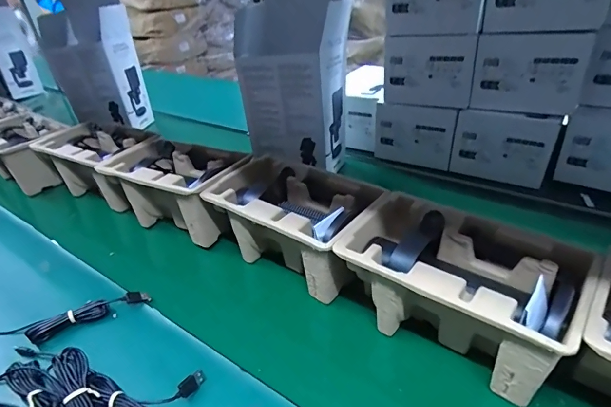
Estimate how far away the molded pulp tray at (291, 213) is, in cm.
53.2
